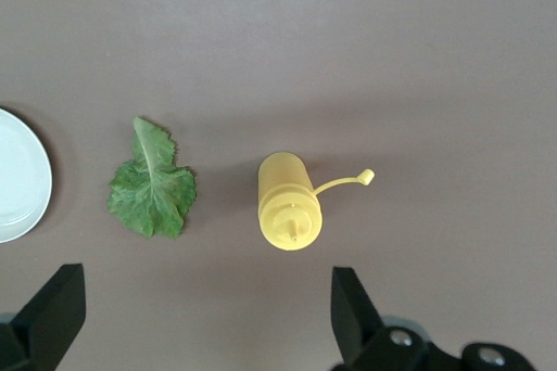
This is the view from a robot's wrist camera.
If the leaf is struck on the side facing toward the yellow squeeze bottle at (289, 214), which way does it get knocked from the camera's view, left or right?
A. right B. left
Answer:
B
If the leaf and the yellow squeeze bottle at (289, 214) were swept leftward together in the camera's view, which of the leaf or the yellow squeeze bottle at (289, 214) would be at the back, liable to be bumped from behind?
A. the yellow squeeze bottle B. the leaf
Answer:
A
